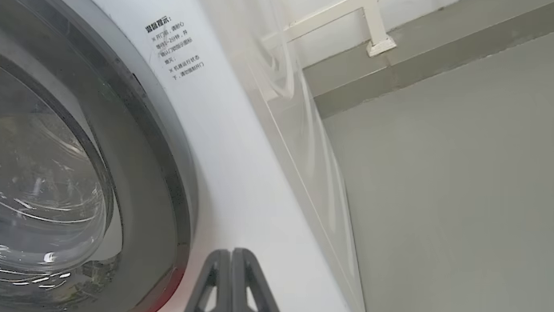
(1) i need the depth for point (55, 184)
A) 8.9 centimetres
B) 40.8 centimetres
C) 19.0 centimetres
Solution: B)
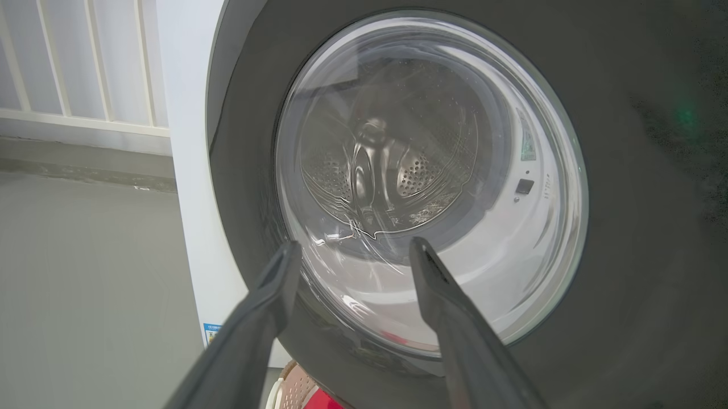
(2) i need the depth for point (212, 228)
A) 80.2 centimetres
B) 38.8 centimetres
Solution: B)
